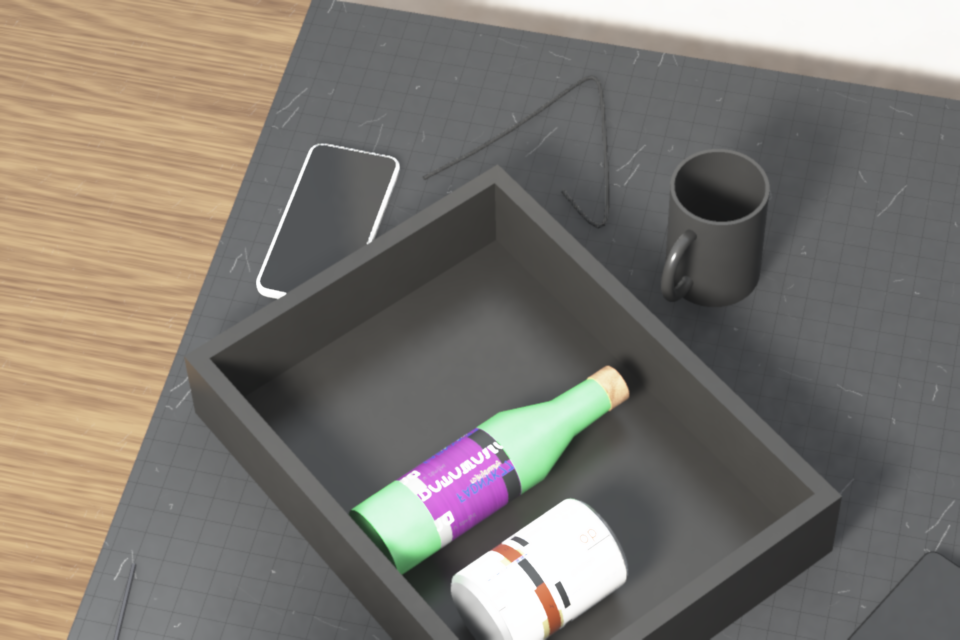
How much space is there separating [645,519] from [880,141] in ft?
1.400

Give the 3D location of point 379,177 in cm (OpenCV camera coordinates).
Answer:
(-8.3, -11.8, 207.1)

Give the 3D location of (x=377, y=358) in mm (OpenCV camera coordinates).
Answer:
(-80, 30, 1967)

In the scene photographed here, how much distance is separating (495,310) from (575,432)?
0.154 meters

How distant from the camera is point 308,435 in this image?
192.5 centimetres

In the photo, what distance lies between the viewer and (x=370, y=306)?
77.93 inches

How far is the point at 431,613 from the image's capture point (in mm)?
1746

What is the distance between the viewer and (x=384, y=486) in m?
1.896

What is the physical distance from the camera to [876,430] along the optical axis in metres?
1.920

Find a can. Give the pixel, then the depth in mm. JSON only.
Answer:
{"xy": [541, 576], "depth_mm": 1763}

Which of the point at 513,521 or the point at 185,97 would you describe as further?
the point at 185,97

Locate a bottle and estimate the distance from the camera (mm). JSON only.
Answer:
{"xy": [481, 472], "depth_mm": 1834}

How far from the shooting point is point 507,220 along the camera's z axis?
1.996 meters

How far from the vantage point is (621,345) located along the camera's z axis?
6.369 feet

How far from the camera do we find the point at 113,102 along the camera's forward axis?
310.3cm

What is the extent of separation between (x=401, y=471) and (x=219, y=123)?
1.255m

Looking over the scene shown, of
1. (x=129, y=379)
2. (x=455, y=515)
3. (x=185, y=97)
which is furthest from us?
(x=185, y=97)

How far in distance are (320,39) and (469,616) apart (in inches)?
23.99

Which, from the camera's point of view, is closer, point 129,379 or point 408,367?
point 408,367
